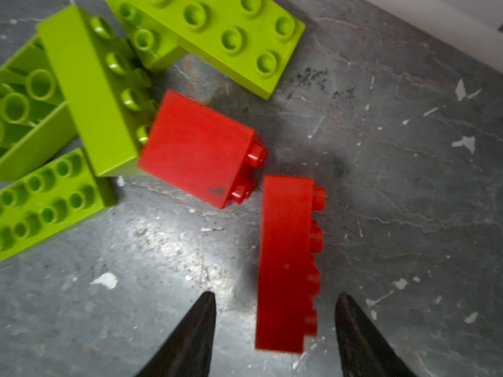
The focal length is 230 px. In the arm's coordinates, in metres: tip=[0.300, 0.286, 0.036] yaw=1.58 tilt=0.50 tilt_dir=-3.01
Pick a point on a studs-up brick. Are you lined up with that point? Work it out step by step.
Studs-up brick: pixel (193, 9)
Going straight down, the gripper lands at: (275, 302)
Error right in the picture ≈ -0.031 m
Error up in the picture ≈ 0.111 m
Picture right, in the arm's axes = (cos(yaw), sin(yaw)) = (cos(1.58), sin(1.58)) = (-0.009, 1.000)
Picture up, in the arm's axes = (-sin(yaw), cos(yaw)) = (-1.000, -0.009)
Move = error right · picture right + error up · picture up = -0.031 · (-0.009, 1.000) + 0.111 · (-1.000, -0.009) = (-0.111, -0.032) m
New position = tip + move = (0.300, 0.286) + (-0.111, -0.032) = (0.189, 0.254) m
Length of the move = √((-0.111)² + (-0.032)²) = 0.116 m
Lined up (within 0.02 m)? 0.116 ≥ 0.02, so no
